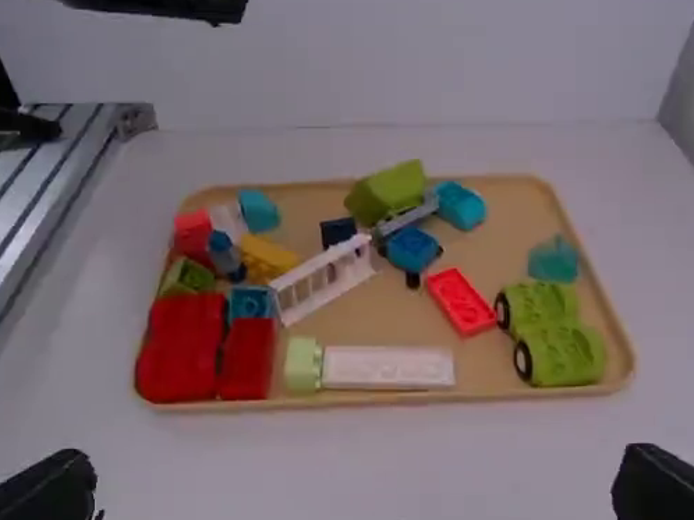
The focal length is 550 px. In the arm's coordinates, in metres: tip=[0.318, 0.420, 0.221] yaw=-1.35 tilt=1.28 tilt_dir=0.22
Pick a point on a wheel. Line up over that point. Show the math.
Wheel: pixel (521, 353)
Going straight down, the gripper lands: below the picture
Offset right in the picture: about 0.122 m
Offset up in the picture: about 0.214 m
Picture right, in the arm's axes = (cos(yaw), sin(yaw)) = (cos(-1.35), sin(-1.35)) = (0.219, -0.976)
Picture up, in the arm's axes = (-sin(yaw), cos(yaw)) = (0.976, 0.219)
Move = offset right * picture right + offset up * picture up = 0.122 * (0.219, -0.976) + 0.214 * (0.976, 0.219) = (0.236, -0.072) m
New position = tip + move = (0.318, 0.420) + (0.236, -0.072) = (0.554, 0.348) m
Distance to move = sqrt(0.236^2 + (-0.072)^2) = 0.247 m
Lined up before the move (within 0.02 m)? 0.247 >= 0.02, so no
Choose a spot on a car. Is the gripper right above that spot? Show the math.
Car: pixel (565, 353)
Going straight down, the gripper lands: below the picture
Offset right in the picture: about 0.151 m
Offset up in the picture: about 0.209 m
Picture right, in the arm's axes = (cos(yaw), sin(yaw)) = (cos(-1.35), sin(-1.35)) = (0.219, -0.976)
Picture up, in the arm's axes = (-sin(yaw), cos(yaw)) = (0.976, 0.219)
Move = offset right * picture right + offset up * picture up = 0.151 * (0.219, -0.976) + 0.209 * (0.976, 0.219) = (0.237, -0.102) m
New position = tip + move = (0.318, 0.420) + (0.237, -0.102) = (0.555, 0.318) m
Distance to move = sqrt(0.237^2 + (-0.102)^2) = 0.258 m
Lined up (within 0.02 m)? 0.258 >= 0.02, so no
